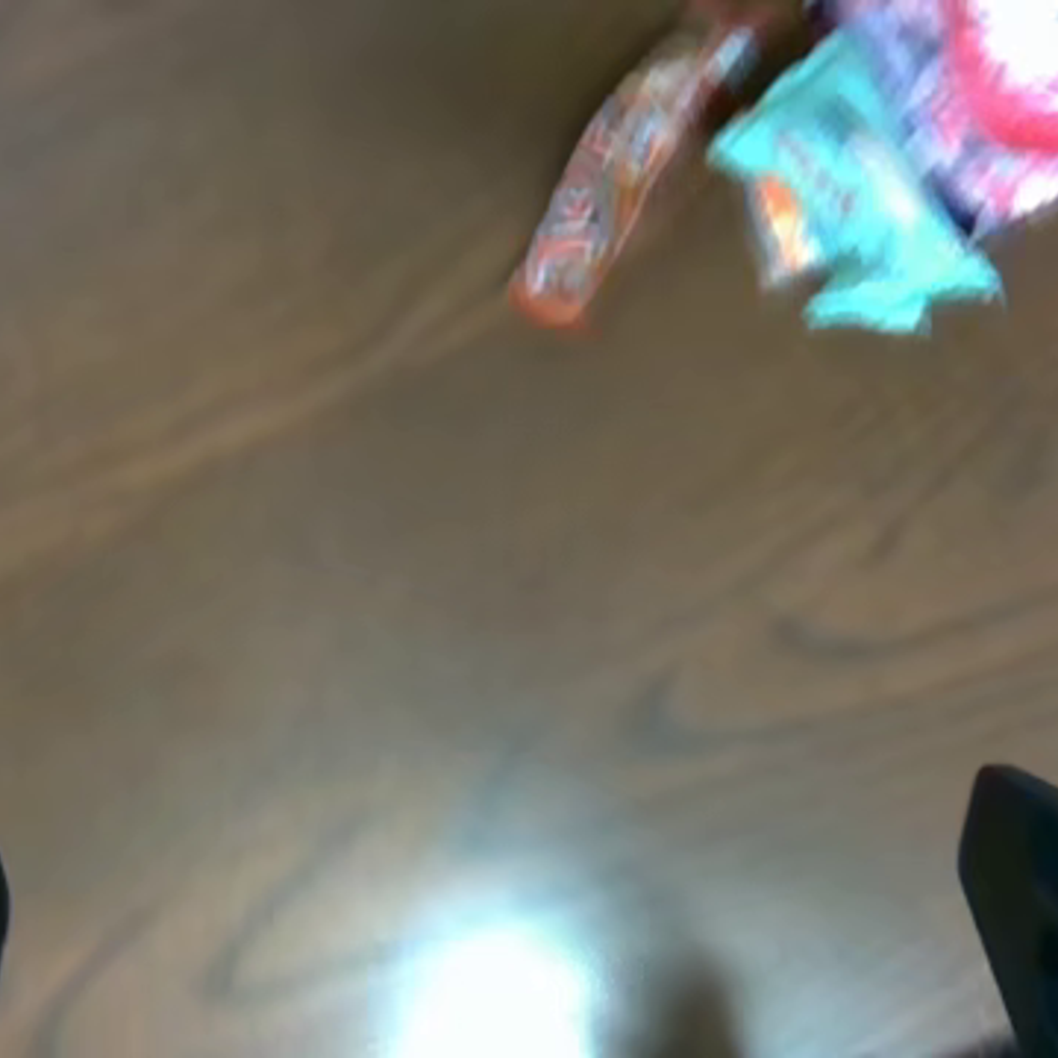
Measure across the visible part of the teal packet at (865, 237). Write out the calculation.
Physical size ≈ 11.6 cm
Endpoints: (773, 89), (922, 328)
Size in the image = √((922 − 773)² + (328 − 89)²) = 282 px
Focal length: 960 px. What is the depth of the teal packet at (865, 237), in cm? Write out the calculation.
Distance = focal length × physical size / size in the image = 960 × 11.6 / 282 = 39.5 cm
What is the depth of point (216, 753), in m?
0.457
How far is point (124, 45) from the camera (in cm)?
50.2
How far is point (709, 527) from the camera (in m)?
0.434
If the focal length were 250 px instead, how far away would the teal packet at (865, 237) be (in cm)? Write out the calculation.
Distance = focal length × physical size / size in the image = 250 × 11.6 / 282 = 10.3 cm
